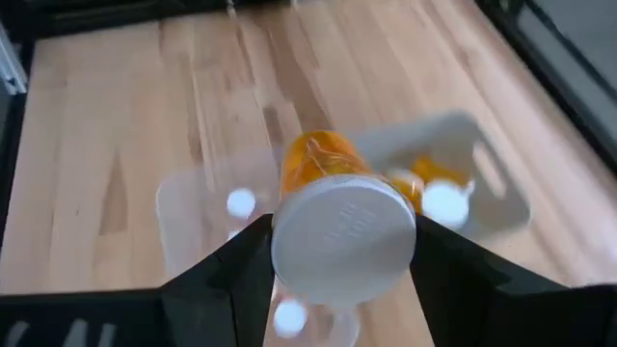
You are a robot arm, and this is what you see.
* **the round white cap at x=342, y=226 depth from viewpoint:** 9 cm
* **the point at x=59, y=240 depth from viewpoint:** 34 cm
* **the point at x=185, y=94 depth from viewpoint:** 44 cm
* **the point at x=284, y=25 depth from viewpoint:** 51 cm
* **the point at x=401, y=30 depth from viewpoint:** 51 cm
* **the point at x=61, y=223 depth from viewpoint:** 35 cm
